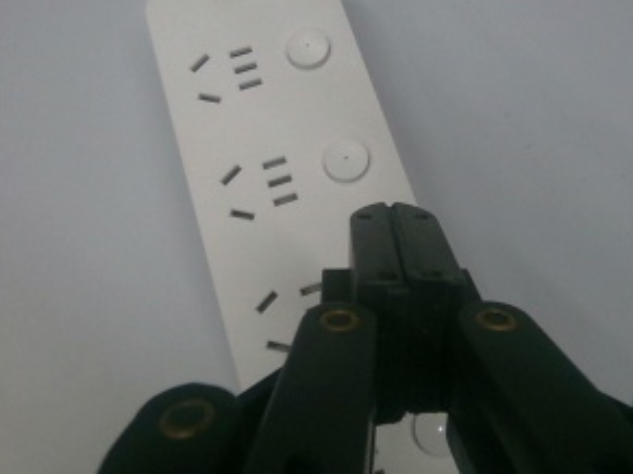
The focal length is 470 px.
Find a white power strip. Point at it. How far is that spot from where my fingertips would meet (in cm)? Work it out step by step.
Where the fingertips would meet: pixel (376, 240), depth ≈ 11.2 cm
White power strip: pixel (259, 138), depth ≈ 15.2 cm
Ahead = object depth - fingertip depth = 15.2 - 11.2 = 4.0 cm
Right of the fingertips ≈ -3.4 cm
Down from the fingertips ≈ -3.1 cm
Distance = √(ahead² + right² + down²) = √(4.0² + (-3.4)² + (-3.1)²) = 6.1 cm
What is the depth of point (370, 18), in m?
0.20
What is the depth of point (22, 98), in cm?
19.2
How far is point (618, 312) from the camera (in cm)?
16.8
